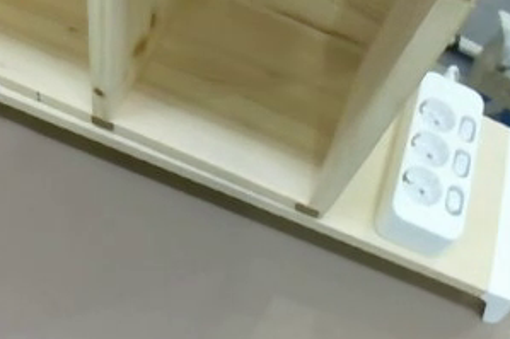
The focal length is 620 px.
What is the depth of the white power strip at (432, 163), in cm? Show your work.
Actual span ≈ 7.5 cm
Edge pixels: (392, 153), (472, 174)
Span in the image = √((472 − 392)² + (174 − 153)²) = 83 px
Distance from the camera = focal length × actual span / span in the image = 620 × 7.5 / 83 = 56.0 cm
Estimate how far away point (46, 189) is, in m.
0.53
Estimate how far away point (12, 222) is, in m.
0.51
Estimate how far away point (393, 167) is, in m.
0.55
